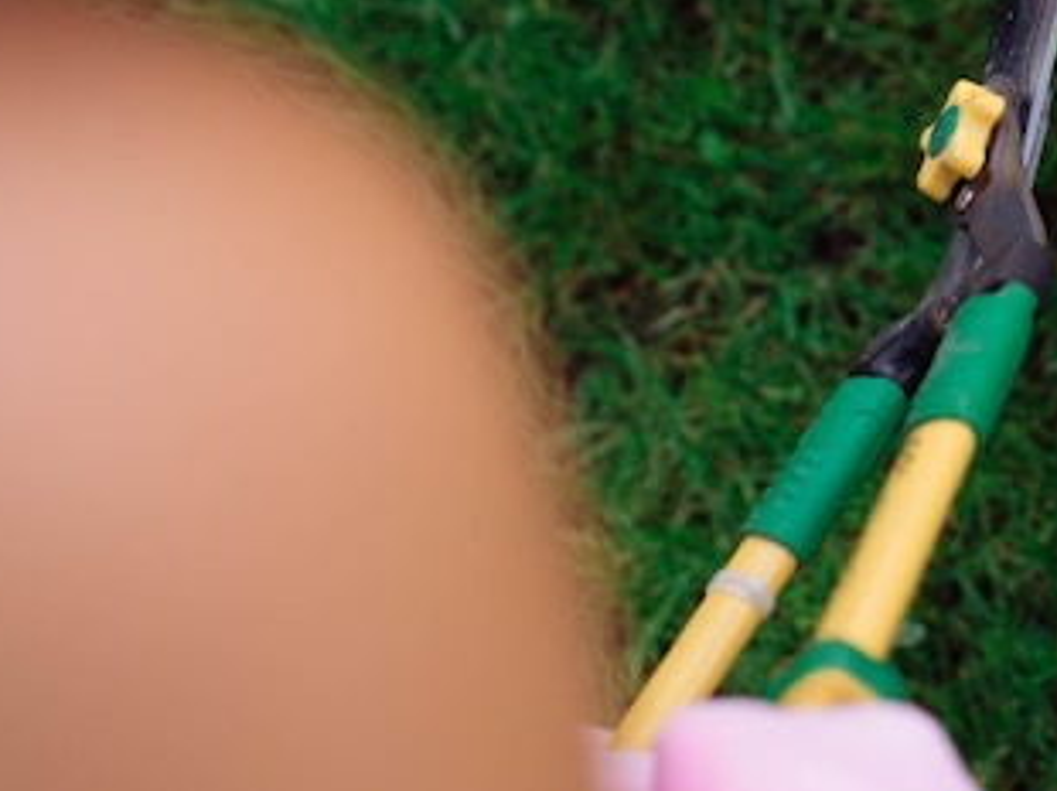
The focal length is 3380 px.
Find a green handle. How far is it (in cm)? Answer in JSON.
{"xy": [830, 465], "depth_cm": 122.1}
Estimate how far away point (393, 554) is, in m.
0.98
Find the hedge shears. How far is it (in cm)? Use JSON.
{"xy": [942, 332], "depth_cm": 126.8}
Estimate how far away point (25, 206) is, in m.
0.98
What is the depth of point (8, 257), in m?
0.97
